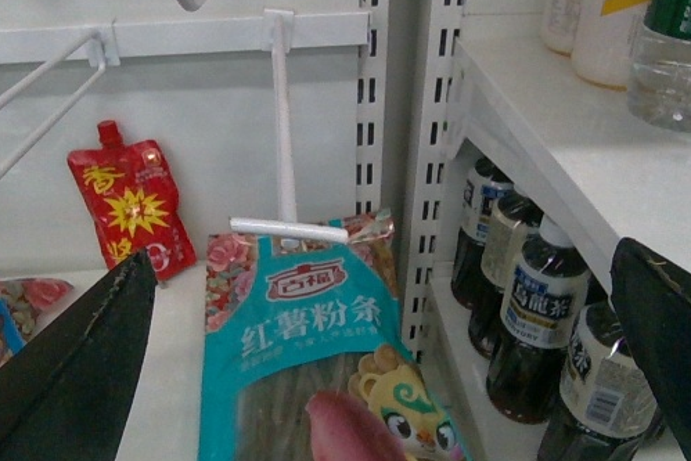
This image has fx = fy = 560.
How should the TCP move vertically in its camera image, up or down, to point straight at the teal noodle packet at x=317, y=357? Answer: As shown by the wrist cam, the gripper reaches the teal noodle packet at x=317, y=357 in aim by moving down.
If I wanted my jaws lined up with the teal noodle packet at x=317, y=357, how far would I slide sideways? Give it in centimeters. No need to be exact. Answer: The lateral offset of the teal noodle packet at x=317, y=357 from the gripper fingertips is 2 centimeters left.
Looking down the gripper's axis, how far ahead of the tips is the teal noodle packet at x=317, y=357? Give it in centimeters. No need to be exact. Answer: The gripper's remaining advance to be level with the teal noodle packet at x=317, y=357 is 22 centimeters.
